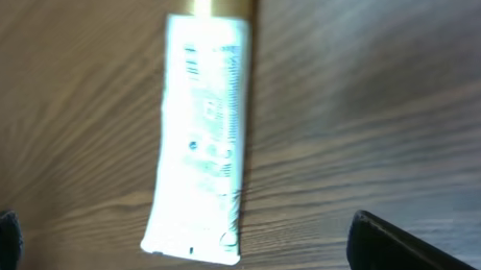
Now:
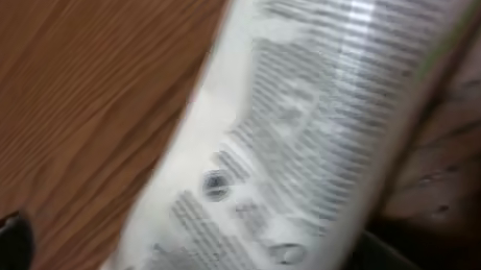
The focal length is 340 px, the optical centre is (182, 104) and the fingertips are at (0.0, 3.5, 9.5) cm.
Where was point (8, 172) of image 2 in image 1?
[15, 106]
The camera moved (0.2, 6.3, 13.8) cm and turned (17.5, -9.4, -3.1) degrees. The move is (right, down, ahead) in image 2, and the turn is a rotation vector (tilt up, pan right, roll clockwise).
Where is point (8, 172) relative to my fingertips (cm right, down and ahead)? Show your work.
Match in image 1: (15, 106)
Lens distortion: small
Without the rotation = (15, 106) rotated by (-17.5, 9.4, 3.1) degrees = (72, 202)
Parallax in x = 72 - 8 = 64 px
Pixels from centre = 72 - 182 = -110 px
Depth = (focal length * move right - pixels from centre * move ahead) / parallax = (340 * 0.2 - (-110) * 13.8) / 64 = (68 - (-1518)) / 64 = 1586 / 64 = 24.8 cm
Right of the camera = (x - centre x) * depth / focal length = (8 - 182) * 24.8 / 340 = -12.7 cm
Down from the camera = (y - centre y) * depth / focal length = (172 - 104) * 24.8 / 340 = 5.0 cm
Offset = (right, down, depth) - fingertips = (-12.7, 5.0, 24.8) - (0.0, 3.5, 9.5) = (-12.7, 1.5, 15.3) cm
Is that point where the fingertips would close? no
